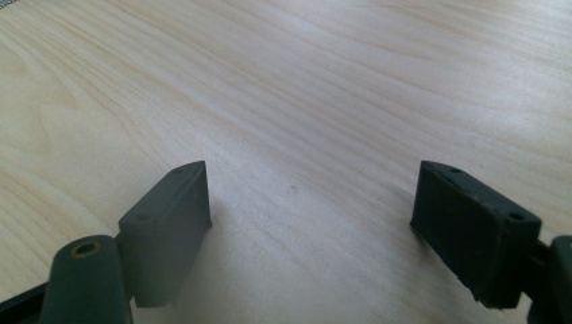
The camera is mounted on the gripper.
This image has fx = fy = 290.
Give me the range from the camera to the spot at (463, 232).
7.2 centimeters.
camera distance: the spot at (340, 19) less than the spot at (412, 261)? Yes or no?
No.
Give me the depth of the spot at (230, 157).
11.7 centimeters.
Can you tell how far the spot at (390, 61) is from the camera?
14.3 centimeters.
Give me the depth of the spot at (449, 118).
12.5 centimeters.
